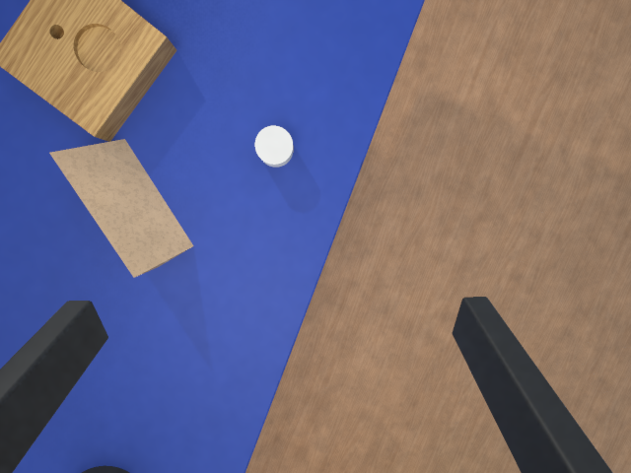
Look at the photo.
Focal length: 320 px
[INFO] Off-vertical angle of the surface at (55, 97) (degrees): 90°
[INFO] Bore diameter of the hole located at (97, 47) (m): 0.04 m
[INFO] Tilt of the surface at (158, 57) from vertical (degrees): 1°
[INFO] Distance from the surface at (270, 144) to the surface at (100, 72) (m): 0.16 m
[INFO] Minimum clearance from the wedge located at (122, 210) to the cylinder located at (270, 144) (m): 0.11 m
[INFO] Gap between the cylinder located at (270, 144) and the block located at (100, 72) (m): 0.11 m
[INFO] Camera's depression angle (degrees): 84°
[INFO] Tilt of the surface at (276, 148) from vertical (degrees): 90°
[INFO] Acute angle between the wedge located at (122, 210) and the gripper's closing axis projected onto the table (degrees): 60°
